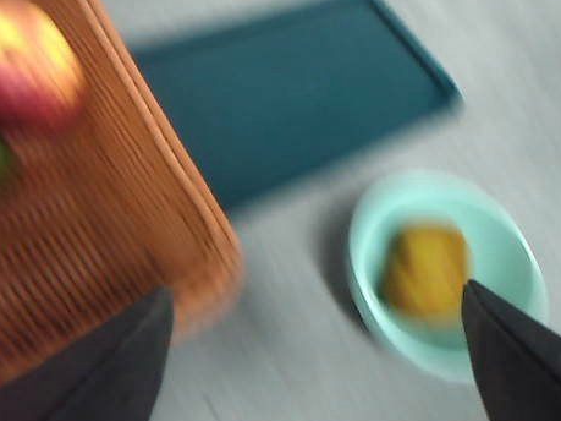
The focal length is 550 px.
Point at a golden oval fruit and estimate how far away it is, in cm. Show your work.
Position in the image: (423, 269)
Opposite edges: (416, 319), (437, 223)
Size in the image = √((437 - 416)² + (319 - 223)²) = 98 px
Actual size ≈ 6.2 cm
Depth = focal length × actual size / size in the image = 550 × 6.2 / 98 = 34.8 cm
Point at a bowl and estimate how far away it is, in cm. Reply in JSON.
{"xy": [369, 239], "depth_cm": 35.6}
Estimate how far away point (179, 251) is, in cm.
31.2
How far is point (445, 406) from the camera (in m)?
0.344
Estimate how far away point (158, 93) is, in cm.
40.1
